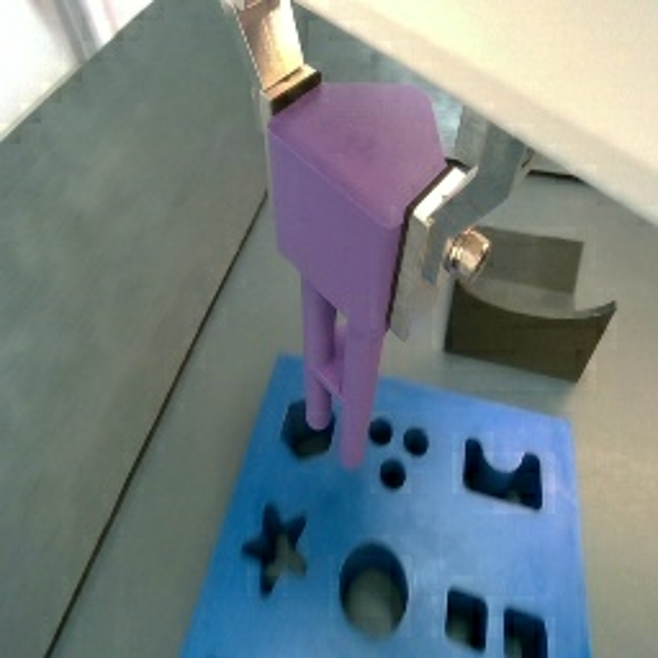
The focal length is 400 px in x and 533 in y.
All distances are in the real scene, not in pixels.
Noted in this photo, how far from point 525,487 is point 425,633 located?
0.118 m

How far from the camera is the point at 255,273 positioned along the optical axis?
468 mm

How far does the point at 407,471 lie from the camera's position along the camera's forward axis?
0.931 ft

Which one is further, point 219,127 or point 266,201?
point 266,201

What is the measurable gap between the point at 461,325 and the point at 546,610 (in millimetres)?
180

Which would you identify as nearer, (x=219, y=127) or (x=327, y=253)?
(x=327, y=253)

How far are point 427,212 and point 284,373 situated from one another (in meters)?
0.239

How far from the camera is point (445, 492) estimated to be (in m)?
0.274

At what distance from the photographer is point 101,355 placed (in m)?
0.338

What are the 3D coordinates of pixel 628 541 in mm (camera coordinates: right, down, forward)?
(226, 115, 293)

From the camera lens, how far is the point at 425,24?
2.74 inches

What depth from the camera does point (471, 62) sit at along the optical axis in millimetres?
66

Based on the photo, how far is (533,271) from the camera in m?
0.404

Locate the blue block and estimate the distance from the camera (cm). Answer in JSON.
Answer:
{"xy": [309, 579], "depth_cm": 25.6}

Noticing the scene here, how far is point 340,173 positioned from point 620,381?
0.357m

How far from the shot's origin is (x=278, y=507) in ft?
0.919

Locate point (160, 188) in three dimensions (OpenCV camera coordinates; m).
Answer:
(-0.156, -0.104, 0.390)

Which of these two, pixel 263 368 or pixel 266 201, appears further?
pixel 266 201
